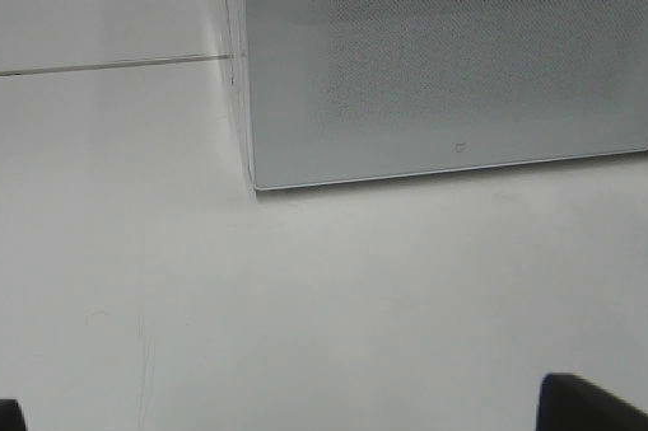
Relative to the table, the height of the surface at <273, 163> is 0.046 metres.
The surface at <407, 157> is 0.036 metres above the table.
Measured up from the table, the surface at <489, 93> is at 0.090 metres.
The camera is 0.361 metres above the table.
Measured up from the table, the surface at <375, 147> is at 0.049 metres.
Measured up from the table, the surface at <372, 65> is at 0.126 metres.
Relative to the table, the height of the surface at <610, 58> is 0.111 metres.
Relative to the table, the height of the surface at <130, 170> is 0.000 metres.
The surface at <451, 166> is 0.020 metres above the table.
